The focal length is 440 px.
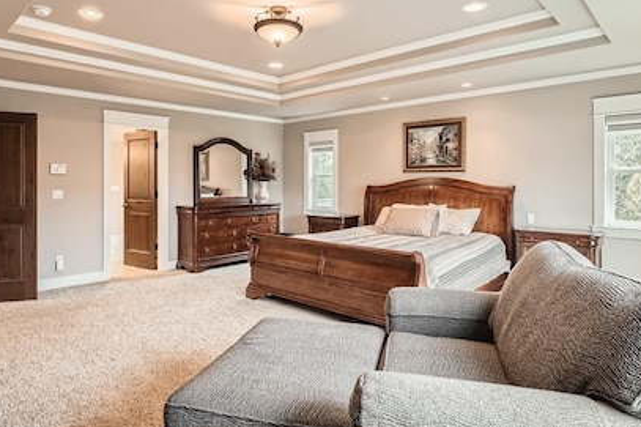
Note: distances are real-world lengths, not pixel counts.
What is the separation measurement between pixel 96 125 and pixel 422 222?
4.15 m

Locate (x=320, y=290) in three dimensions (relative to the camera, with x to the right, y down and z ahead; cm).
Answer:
(-1, 72, 420)

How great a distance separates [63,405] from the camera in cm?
246

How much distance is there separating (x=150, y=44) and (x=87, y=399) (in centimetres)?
322

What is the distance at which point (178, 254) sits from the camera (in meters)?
6.41

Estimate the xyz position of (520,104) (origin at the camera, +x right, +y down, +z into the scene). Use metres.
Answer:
(2.31, -1.27, 5.13)

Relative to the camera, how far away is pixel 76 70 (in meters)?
4.27

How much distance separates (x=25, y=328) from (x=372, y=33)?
3.97 meters

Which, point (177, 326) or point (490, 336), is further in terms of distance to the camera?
point (177, 326)

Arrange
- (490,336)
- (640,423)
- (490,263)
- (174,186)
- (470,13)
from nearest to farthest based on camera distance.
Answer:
(640,423) → (490,336) → (470,13) → (490,263) → (174,186)

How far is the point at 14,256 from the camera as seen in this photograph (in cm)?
460

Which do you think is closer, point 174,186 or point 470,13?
point 470,13

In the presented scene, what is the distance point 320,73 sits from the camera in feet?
17.3

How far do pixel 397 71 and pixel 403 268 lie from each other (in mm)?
2374

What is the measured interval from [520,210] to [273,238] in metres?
2.89

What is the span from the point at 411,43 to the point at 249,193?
12.6ft

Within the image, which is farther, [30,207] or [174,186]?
[174,186]

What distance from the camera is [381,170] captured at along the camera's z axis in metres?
6.38

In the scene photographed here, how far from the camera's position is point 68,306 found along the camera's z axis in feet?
14.5

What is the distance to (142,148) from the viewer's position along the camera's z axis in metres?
6.42

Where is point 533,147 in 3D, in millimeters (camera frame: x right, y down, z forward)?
(2416, -764, 5075)

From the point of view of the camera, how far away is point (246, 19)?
11.7 feet

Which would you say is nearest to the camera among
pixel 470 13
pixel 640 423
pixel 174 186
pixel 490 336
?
pixel 640 423
